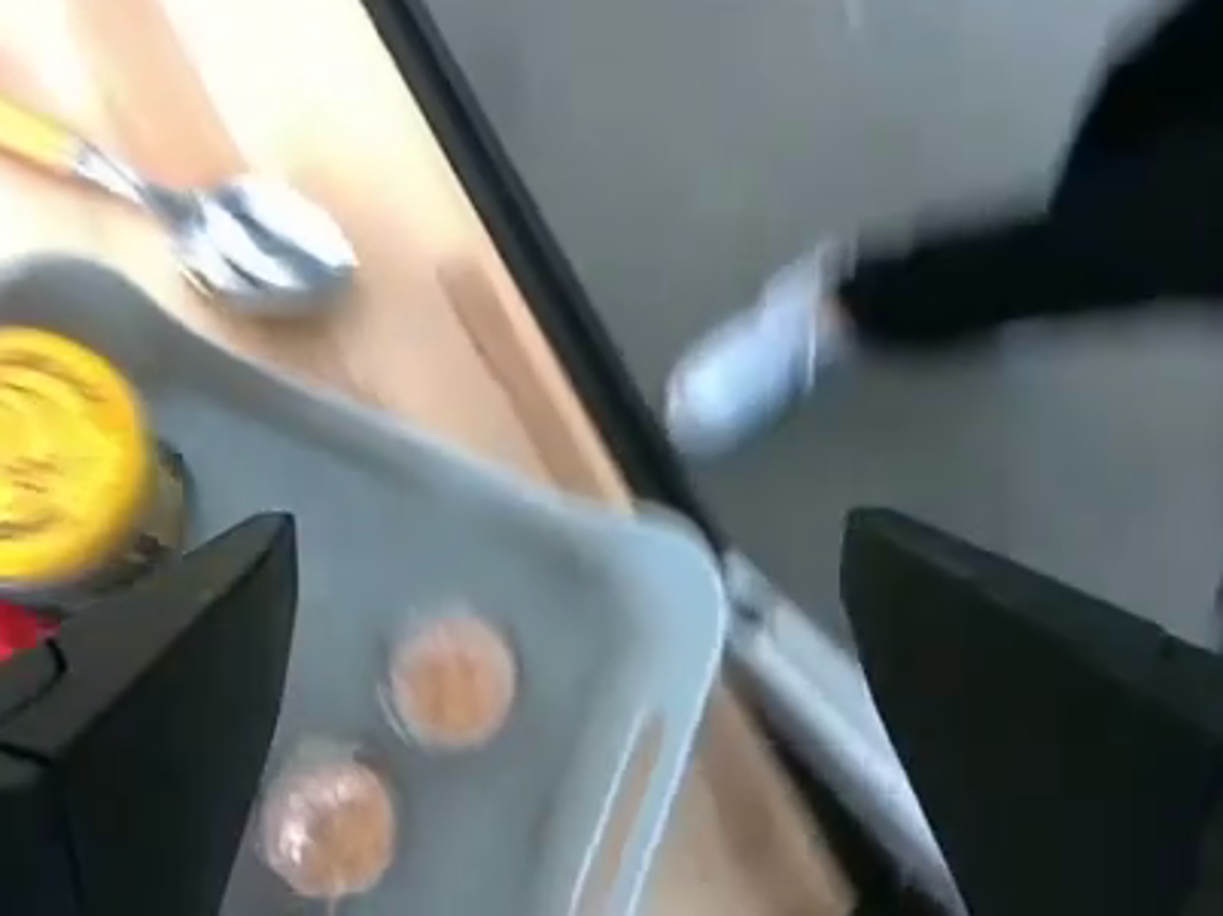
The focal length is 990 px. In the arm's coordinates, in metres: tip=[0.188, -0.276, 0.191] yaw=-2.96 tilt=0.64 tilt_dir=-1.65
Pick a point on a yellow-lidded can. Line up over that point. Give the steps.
Yellow-lidded can: at (25, 485)
Going straight down, the gripper lands at: (394, 612)
Offset right in the image ≈ -0.081 m
Offset up in the image ≈ 0.019 m
Image right, in the arm's axes = (cos(yaw), sin(yaw)) = (cos(-2.96), sin(-2.96)) = (-0.984, -0.181)
Image up, in the arm's axes = (-sin(yaw), cos(yaw)) = (0.181, -0.984)
Move = offset right × image right + offset up × image up = -0.081 × (-0.984, -0.181) + 0.019 × (0.181, -0.984) = (0.083, -0.004) m
Target = tip + move = (0.188, -0.276) + (0.083, -0.004) = (0.271, -0.280) m
Length of the move = √(0.083² + (-0.004)²) = 0.083 m
Lined up already (within 0.02 m)? 0.083 ≥ 0.02, so no
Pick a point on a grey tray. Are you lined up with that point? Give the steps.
Grey tray: at (430, 534)
Going straight down, the gripper lands at: (394, 612)
Offset right in the image ≈ 0.010 m
Offset up in the image ≈ 0.024 m
Image right, in the arm's axes = (cos(yaw), sin(yaw)) = (cos(-2.96), sin(-2.96)) = (-0.984, -0.181)
Image up, in the arm's axes = (-sin(yaw), cos(yaw)) = (0.181, -0.984)
Move = offset right × image right + offset up × image up = 0.010 × (-0.984, -0.181) + 0.024 × (0.181, -0.984) = (-0.005, -0.025) m
Target = tip + move = (0.188, -0.276) + (-0.005, -0.025) = (0.183, -0.301) m
Length of the move = √((-0.005)² + (-0.025)²) = 0.025 m
Lined up (within 0.02 m)? 0.025 ≥ 0.02, so no
